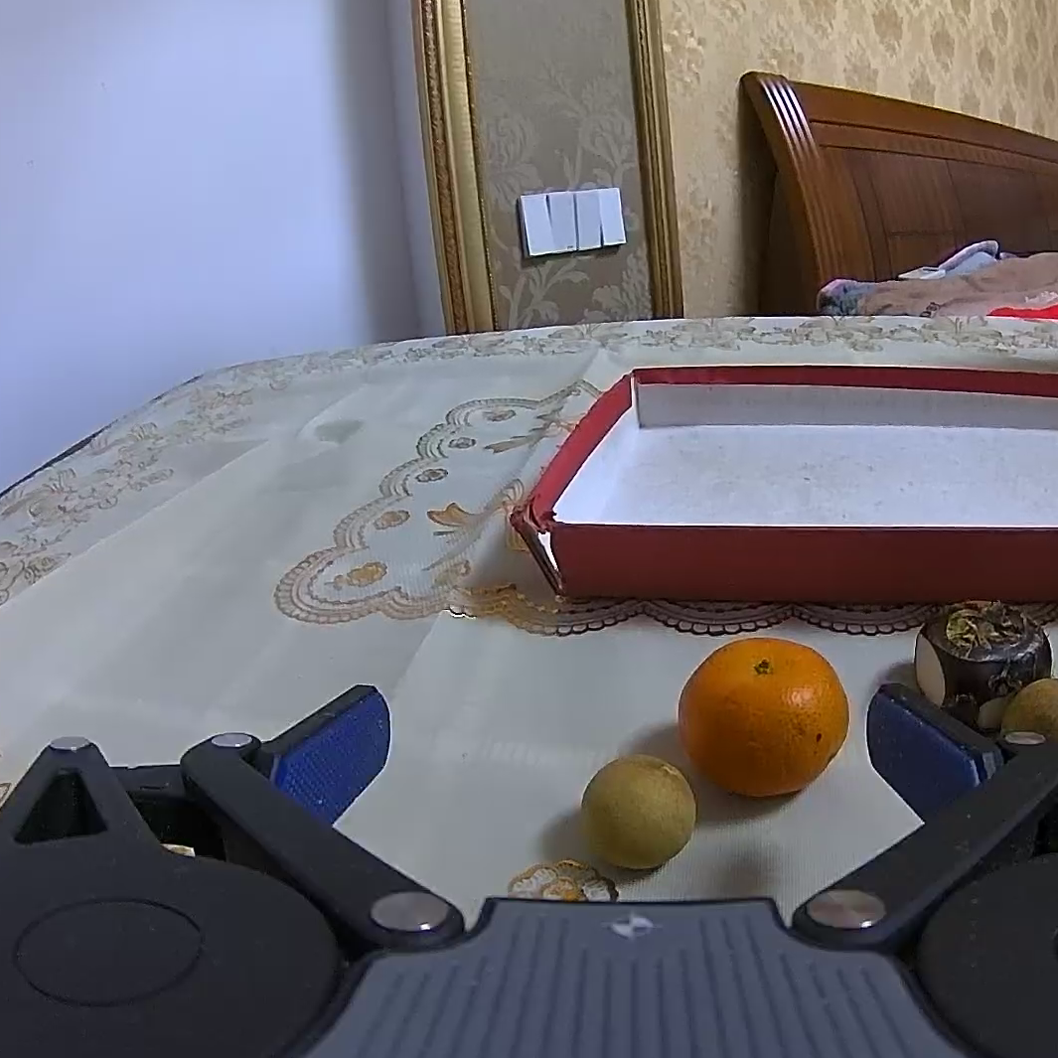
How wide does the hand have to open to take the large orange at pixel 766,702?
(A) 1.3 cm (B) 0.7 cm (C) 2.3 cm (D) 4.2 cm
D

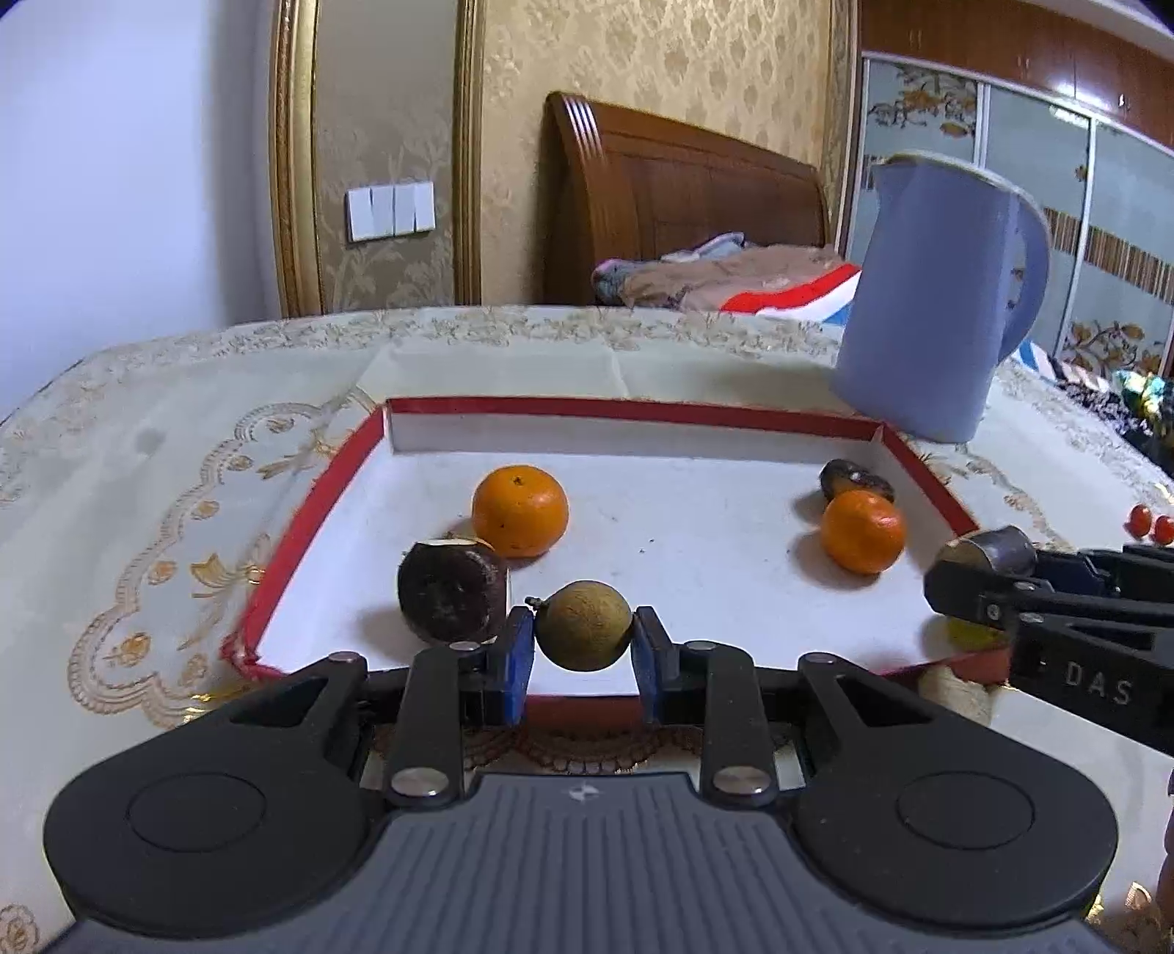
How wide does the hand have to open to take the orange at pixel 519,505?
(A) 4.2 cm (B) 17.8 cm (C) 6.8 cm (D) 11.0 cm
A

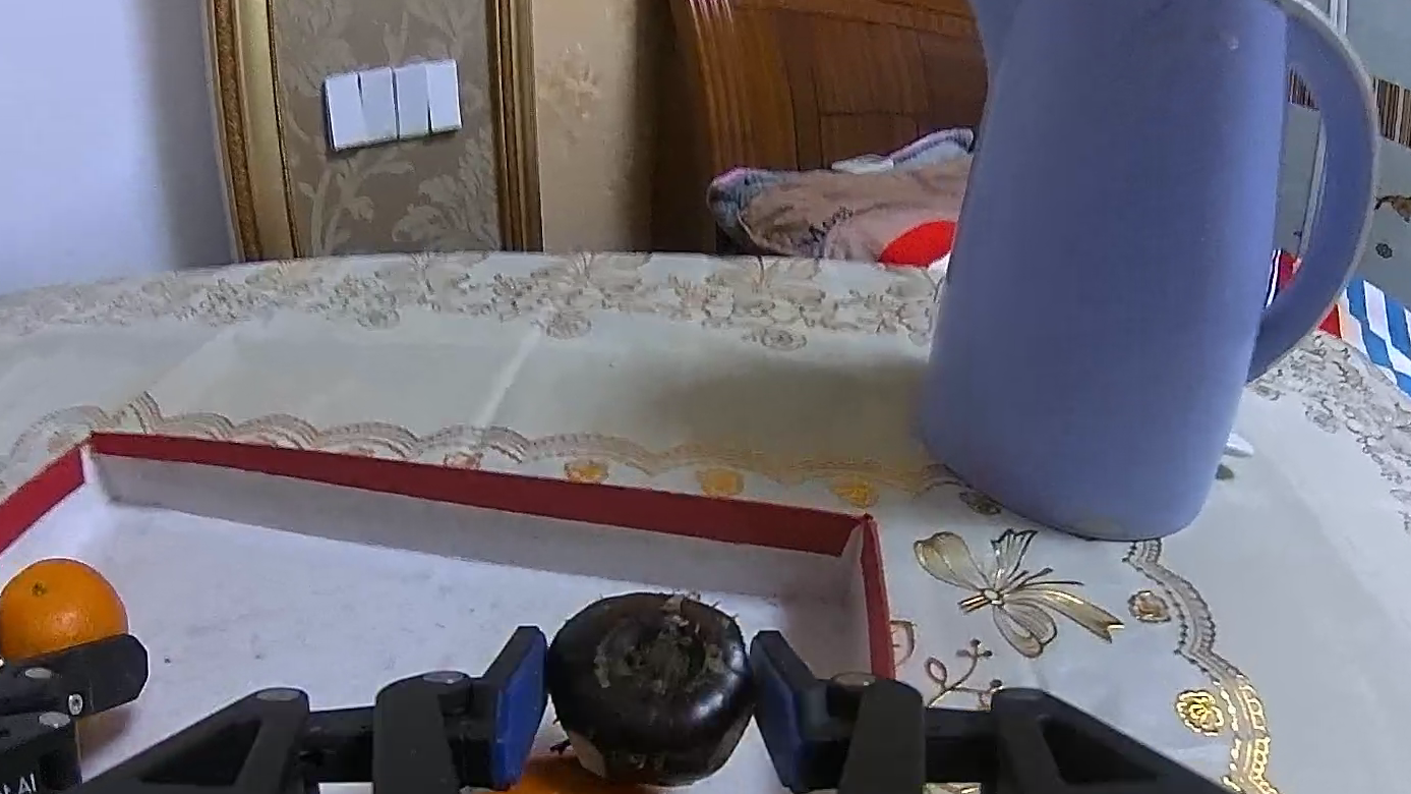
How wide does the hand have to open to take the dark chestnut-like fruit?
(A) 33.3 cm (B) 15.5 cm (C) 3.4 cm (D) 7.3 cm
C

